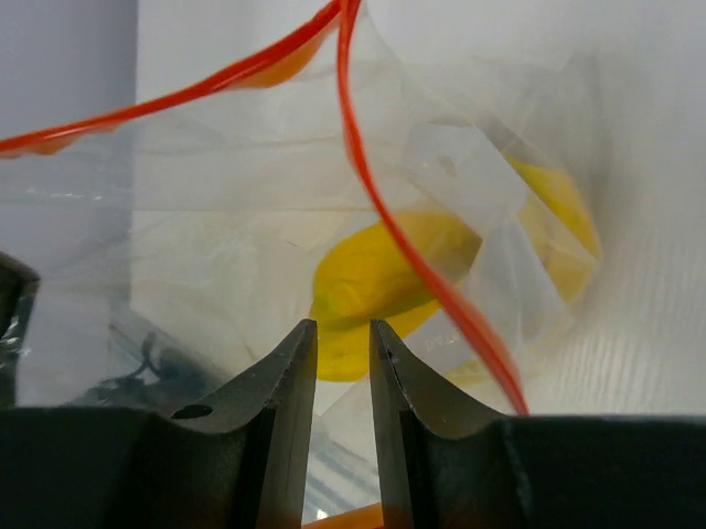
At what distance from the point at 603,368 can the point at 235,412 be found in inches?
8.71

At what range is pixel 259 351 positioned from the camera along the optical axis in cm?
42.7

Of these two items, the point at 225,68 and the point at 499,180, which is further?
the point at 225,68

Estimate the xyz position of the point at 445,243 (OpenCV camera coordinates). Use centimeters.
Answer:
(6.0, -1.6, 28.0)

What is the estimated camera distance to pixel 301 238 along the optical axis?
380mm

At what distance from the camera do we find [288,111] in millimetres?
387

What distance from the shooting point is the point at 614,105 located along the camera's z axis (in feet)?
0.722

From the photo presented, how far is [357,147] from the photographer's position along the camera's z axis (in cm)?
33.6

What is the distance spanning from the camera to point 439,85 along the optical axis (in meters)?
0.288

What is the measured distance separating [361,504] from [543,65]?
1.131 feet

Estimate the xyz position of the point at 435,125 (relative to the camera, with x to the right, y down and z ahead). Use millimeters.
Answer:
(56, -97, 291)

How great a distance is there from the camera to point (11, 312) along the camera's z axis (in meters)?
0.091

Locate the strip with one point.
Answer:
(455, 305)

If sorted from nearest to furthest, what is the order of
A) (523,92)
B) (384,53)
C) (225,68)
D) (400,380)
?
(400,380)
(523,92)
(384,53)
(225,68)

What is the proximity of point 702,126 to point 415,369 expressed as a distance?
19.8 centimetres

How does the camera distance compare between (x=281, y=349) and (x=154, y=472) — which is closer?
(x=154, y=472)

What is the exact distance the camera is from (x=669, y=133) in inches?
8.10

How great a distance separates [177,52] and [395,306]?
464 mm
